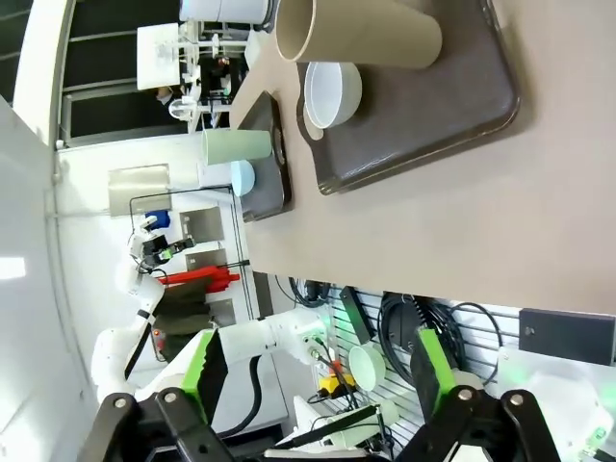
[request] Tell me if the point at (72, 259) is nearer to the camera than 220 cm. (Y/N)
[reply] N
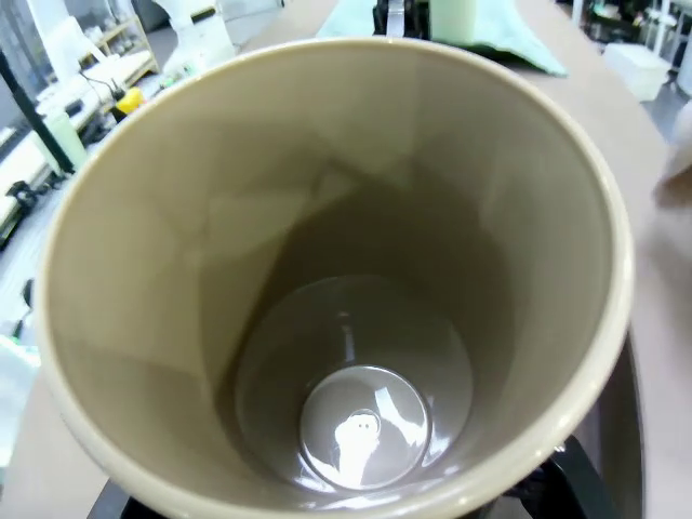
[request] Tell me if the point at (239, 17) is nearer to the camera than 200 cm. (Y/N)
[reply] N
